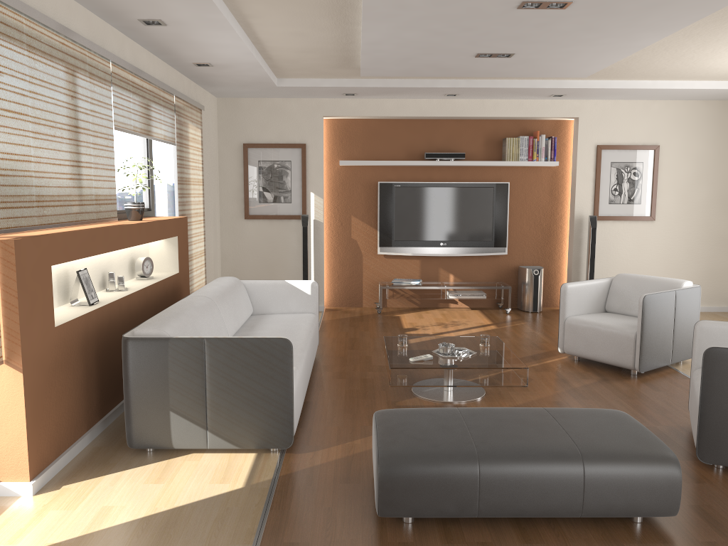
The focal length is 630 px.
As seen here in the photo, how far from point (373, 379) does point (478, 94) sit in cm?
376

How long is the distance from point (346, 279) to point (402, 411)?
4793 millimetres

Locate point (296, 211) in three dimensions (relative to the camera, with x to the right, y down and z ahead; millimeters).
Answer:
(-798, -730, 7484)

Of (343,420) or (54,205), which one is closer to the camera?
(54,205)

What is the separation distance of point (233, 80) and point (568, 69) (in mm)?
3157

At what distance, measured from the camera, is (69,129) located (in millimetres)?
3534

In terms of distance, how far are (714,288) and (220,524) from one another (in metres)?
7.01

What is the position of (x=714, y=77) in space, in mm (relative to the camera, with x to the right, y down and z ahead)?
(3563, -1982, 6402)

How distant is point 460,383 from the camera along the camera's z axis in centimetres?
413

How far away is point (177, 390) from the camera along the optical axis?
131 inches

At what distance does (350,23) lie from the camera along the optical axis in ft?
14.5

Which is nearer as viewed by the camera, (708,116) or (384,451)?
(384,451)

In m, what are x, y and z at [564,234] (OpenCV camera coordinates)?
(2.48, -0.47, 7.81)

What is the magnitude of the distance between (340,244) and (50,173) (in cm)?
469

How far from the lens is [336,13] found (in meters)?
4.17

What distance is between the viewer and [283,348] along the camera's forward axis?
3.31 metres

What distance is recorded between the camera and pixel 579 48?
4790 millimetres

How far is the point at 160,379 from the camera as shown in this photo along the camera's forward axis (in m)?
3.32

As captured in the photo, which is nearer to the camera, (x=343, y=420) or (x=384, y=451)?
(x=384, y=451)

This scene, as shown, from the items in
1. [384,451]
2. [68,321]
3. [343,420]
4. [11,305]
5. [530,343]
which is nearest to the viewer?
[384,451]

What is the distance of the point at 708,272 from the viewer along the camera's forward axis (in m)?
7.64

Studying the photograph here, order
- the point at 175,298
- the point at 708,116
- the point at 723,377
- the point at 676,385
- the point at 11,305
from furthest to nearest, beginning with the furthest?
the point at 708,116 > the point at 175,298 > the point at 676,385 > the point at 723,377 > the point at 11,305

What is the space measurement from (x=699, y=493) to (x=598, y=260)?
16.1 ft
